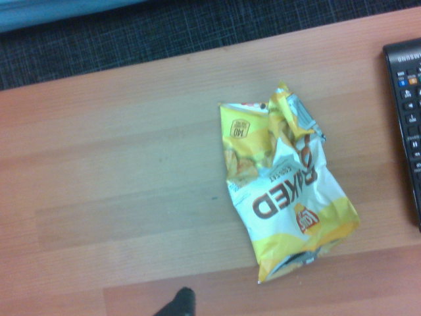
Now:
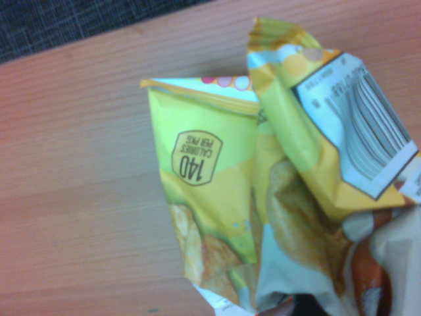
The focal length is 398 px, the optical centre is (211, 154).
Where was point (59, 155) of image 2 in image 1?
[173, 109]
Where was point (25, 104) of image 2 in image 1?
[160, 81]
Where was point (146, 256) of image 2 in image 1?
[213, 164]
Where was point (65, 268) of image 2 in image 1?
[165, 174]
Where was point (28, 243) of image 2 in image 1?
[144, 160]
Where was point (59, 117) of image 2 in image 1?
[177, 89]
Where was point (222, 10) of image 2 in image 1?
[264, 42]
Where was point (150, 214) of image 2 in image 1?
[218, 141]
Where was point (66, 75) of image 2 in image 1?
[185, 68]
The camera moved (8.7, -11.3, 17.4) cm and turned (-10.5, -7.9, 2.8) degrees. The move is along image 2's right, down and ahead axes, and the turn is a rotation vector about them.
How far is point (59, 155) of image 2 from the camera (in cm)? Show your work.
In image 1: (173, 109)
Lens distortion: small
With the camera's turn undone = (173, 109) rotated by (10.5, 7.9, -2.8) degrees = (224, 34)
Disparity in x = 224 - 59 = 165 px
Pixels from centre = 224 - 211 = 13 px
Depth = (focal length × move right - pixels from centre × move ahead) / disparity = (398 × 8.7 - 13 × 17.4) / 165 = (3462.6 - 226.2) / 165 = 3236.4 / 165 = 19.6 cm
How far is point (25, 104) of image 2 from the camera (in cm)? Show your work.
In image 1: (160, 81)
Lens distortion: small
With the camera's turn undone = (160, 81) rotated by (10.5, 7.9, -2.8) degrees = (209, 4)
Disparity in x = 209 - 25 = 184 px
Pixels from centre = 209 - 211 = -2 px
Depth = (focal length × move right - pixels from centre × move ahead) / disparity = (398 × 8.7 - (-2) × 17.4) / 184 = (3462.6 - (-34.8)) / 184 = 3497.4 / 184 = 19.0 cm
